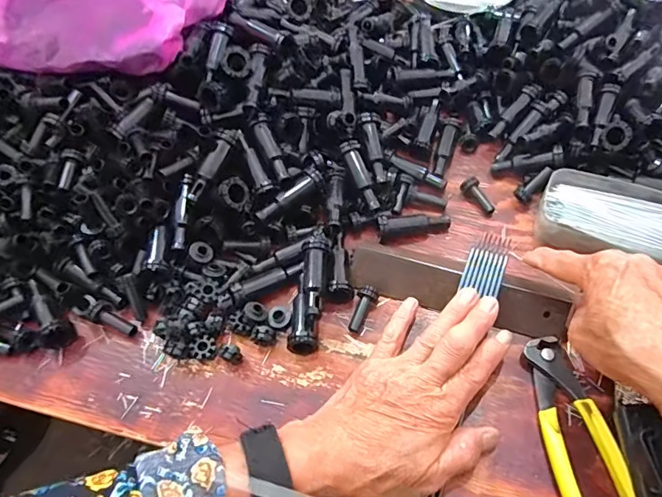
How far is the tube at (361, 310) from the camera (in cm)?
39.0
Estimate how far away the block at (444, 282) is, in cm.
38.9
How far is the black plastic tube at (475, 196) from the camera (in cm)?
44.8
